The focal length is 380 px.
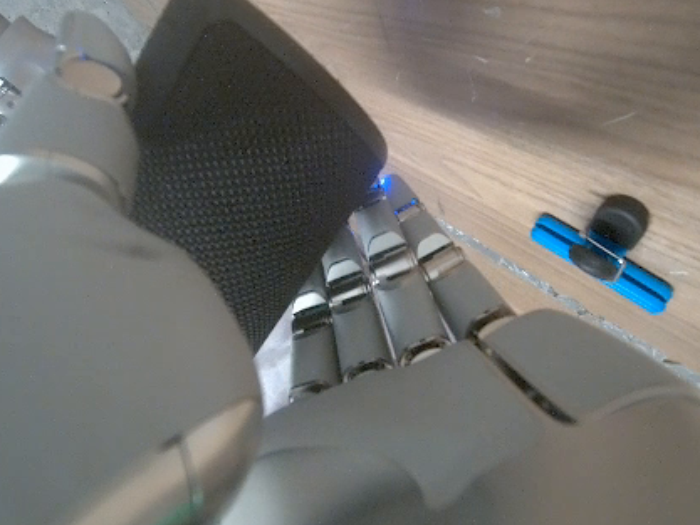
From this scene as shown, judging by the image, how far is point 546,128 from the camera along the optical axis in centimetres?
17.6

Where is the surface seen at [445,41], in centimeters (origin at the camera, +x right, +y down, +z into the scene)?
(4.6, -9.7, 18.4)

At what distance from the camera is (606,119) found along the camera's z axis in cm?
14.9

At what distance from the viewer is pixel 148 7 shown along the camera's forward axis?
0.619 m

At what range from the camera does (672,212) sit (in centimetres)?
15.8

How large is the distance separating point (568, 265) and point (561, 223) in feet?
0.151

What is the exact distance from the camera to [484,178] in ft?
0.813

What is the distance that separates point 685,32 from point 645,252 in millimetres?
108

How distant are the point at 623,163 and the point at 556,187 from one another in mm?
43

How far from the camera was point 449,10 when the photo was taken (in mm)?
168

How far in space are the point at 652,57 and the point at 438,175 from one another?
0.175 meters

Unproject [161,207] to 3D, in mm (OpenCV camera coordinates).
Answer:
(-53, -14, 107)

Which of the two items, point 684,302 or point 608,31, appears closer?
point 608,31

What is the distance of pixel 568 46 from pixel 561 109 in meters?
0.028

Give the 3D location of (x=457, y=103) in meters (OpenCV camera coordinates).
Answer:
(0.060, -0.081, 0.211)

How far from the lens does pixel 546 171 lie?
19.8 cm

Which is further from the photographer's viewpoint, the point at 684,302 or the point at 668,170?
the point at 684,302

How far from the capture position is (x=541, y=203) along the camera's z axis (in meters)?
0.222

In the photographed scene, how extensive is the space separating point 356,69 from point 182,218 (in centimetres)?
20.1

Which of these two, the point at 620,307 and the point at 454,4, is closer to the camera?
the point at 454,4

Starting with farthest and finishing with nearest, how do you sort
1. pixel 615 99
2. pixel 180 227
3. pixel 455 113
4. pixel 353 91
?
pixel 353 91
pixel 455 113
pixel 615 99
pixel 180 227

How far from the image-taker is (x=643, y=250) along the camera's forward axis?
7.36 inches

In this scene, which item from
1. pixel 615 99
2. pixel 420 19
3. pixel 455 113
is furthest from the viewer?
pixel 455 113
